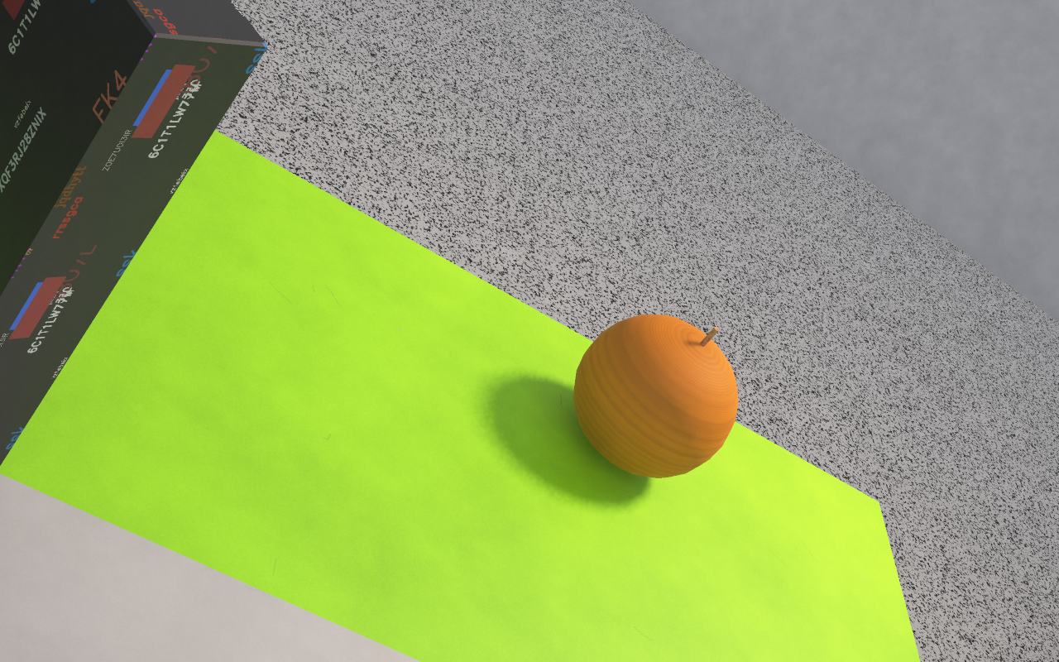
Prompt: how far away is the spot at (1037,373) from the camera in this shot
Response: 3.353 m, roughly.

Prompt: Estimate the true distance between the spot at (33,383) and the spot at (896,247).
Response: approx 3.055 m

Prompt: Is the spot at (19,243) further away from the camera than the spot at (919,295)? Reply YES or NO.
Response: NO

Prompt: Ranking the spot at (98,145) and the spot at (896,247) by distance from the camera, which comes out farther?
Response: It's the spot at (896,247).

Prompt: What's the depth to the spot at (33,383)?
Response: 0.477 m from the camera.

Prompt: How far is it from the spot at (19,243) over to the spot at (919,295)?
Response: About 2.983 m, straight-line.

Prompt: Would the spot at (72,192) be more than 0.65 m from the camera in this shot? Reply YES or NO.
Response: NO

